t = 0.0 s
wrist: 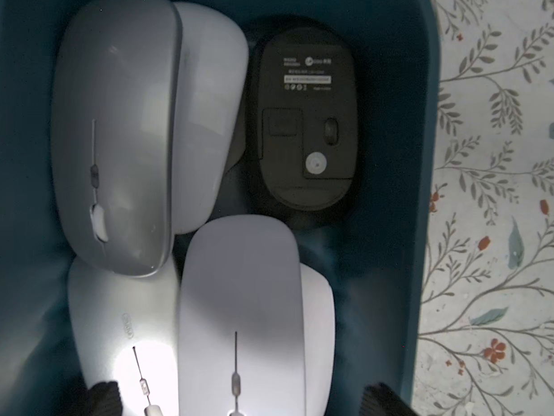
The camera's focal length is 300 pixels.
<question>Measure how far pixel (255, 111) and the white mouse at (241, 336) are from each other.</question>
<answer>96mm</answer>
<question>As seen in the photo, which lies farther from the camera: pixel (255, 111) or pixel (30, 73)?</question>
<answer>Pixel (255, 111)</answer>
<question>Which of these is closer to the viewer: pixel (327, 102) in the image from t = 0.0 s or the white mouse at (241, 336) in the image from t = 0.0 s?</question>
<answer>The white mouse at (241, 336) in the image from t = 0.0 s</answer>
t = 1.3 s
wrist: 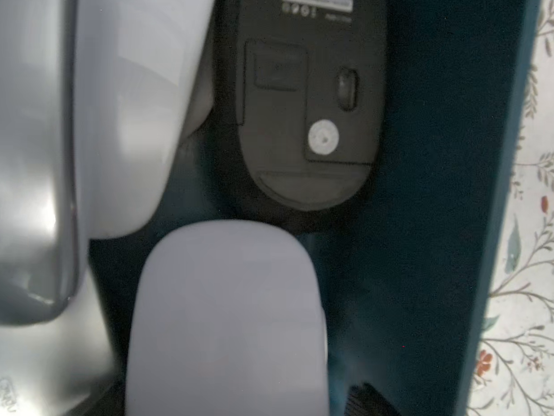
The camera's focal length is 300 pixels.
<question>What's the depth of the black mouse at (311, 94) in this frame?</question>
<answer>97mm</answer>
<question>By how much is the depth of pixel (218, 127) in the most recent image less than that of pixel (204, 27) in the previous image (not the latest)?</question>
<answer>53mm</answer>
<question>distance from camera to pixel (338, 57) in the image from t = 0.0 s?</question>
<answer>155mm</answer>
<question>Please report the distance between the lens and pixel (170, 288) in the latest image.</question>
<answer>79mm</answer>
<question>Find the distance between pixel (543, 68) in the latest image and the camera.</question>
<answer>186mm</answer>
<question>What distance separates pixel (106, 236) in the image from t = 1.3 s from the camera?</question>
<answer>88mm</answer>
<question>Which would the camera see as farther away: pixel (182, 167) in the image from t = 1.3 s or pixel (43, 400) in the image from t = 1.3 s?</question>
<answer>Pixel (182, 167) in the image from t = 1.3 s</answer>
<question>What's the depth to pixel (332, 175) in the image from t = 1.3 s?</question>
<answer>101mm</answer>
